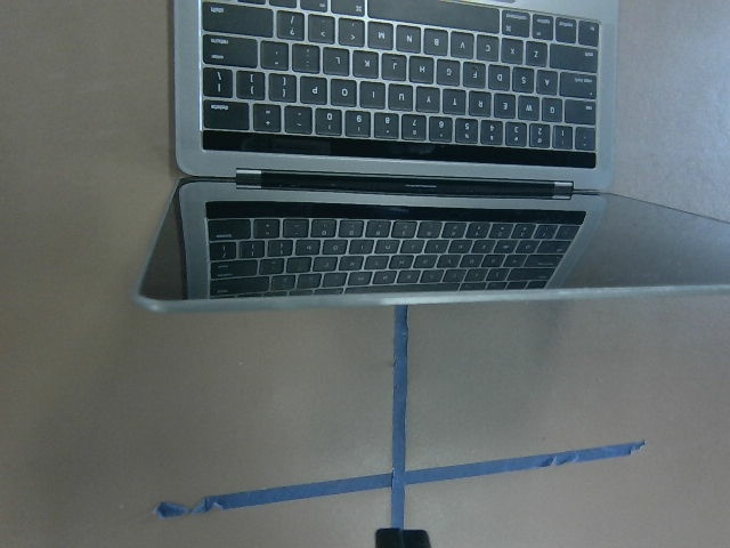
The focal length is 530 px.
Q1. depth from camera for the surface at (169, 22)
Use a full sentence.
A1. Looking through the camera, the surface at (169, 22) is about 311 millimeters away.

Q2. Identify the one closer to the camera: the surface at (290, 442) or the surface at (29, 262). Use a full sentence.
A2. Depth-wise, of the surface at (290, 442) and the surface at (29, 262), the nearer is the surface at (29, 262).

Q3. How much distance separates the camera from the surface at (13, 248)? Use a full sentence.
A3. The surface at (13, 248) is at a depth of 298 millimeters.

